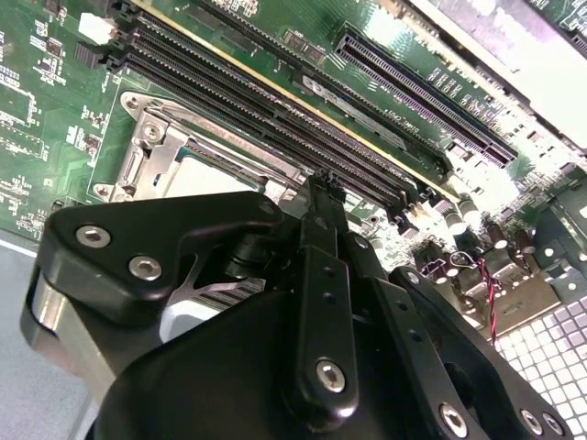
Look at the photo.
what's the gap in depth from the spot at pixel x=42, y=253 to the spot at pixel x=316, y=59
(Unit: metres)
0.069 metres
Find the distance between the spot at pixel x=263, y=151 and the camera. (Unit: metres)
0.164 metres
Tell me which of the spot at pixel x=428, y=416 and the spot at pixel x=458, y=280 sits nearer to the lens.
the spot at pixel x=428, y=416
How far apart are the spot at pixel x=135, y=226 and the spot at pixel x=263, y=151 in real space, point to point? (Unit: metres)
0.093 metres
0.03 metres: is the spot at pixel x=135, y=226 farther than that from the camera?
yes
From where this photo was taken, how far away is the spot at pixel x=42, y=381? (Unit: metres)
0.174 metres
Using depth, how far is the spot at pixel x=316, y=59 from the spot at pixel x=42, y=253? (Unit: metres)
0.112 metres
